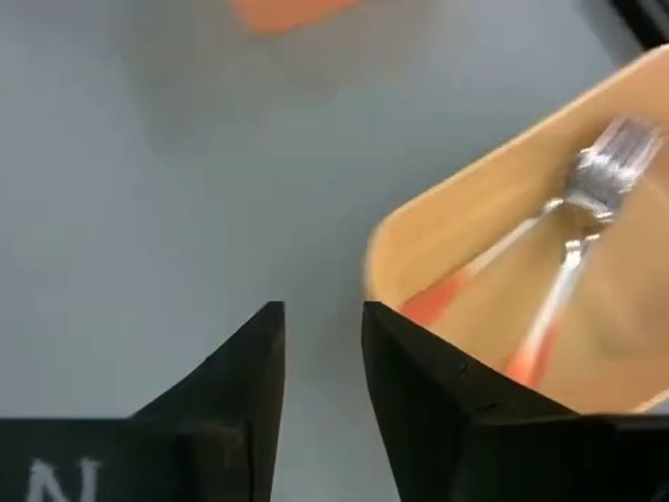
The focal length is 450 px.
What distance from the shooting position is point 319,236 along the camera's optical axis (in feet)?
0.957

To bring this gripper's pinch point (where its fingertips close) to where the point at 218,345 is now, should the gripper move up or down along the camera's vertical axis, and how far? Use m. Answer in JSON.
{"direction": "down", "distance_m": 0.041}

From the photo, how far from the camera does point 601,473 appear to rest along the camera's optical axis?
42mm

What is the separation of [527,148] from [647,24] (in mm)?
146

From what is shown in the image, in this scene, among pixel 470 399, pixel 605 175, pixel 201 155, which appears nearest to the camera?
pixel 470 399

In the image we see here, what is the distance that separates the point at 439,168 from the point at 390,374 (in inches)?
8.96

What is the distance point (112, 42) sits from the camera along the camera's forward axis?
0.313m

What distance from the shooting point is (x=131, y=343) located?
28.1cm

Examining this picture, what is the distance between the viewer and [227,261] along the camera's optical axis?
0.289 meters

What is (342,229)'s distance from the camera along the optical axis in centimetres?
29.2

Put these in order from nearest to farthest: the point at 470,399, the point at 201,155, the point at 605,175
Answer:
the point at 470,399
the point at 605,175
the point at 201,155

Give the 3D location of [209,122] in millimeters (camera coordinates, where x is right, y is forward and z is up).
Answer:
(-85, 303, 88)

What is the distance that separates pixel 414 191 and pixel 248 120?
0.120 metres

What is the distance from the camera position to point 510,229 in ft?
0.946

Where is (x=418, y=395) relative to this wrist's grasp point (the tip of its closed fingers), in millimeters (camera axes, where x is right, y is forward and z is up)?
(14, -31, -7)

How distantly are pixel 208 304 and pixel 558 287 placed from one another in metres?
0.212

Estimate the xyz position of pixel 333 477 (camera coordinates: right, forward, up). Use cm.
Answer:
(-0.1, 27.0, -13.4)

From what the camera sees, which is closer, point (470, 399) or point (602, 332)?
point (470, 399)

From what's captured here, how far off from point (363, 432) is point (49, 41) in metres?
0.351

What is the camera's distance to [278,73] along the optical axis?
1.012 feet

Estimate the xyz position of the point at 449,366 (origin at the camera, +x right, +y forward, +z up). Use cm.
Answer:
(1.9, 7.7, -1.9)

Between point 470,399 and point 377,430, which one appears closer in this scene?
point 470,399

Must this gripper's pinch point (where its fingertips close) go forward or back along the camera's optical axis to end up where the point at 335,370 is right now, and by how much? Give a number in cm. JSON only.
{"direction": "forward", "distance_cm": 17.0}

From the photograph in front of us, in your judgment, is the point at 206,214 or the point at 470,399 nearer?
the point at 470,399

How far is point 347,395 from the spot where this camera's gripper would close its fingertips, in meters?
0.182

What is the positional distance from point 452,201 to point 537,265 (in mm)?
76

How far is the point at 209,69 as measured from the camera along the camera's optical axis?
30.9 cm
